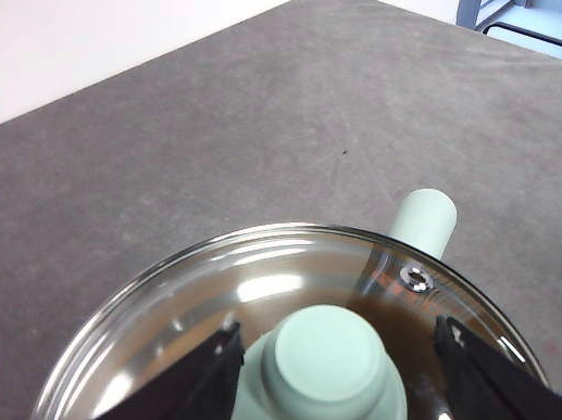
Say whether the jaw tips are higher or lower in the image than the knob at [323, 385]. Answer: higher
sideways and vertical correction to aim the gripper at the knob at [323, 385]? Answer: left: 5 millimeters, down: 7 millimeters
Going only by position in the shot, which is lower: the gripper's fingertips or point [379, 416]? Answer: point [379, 416]
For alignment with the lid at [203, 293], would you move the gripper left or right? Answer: left
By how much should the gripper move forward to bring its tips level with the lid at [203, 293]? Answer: about 57 millimeters
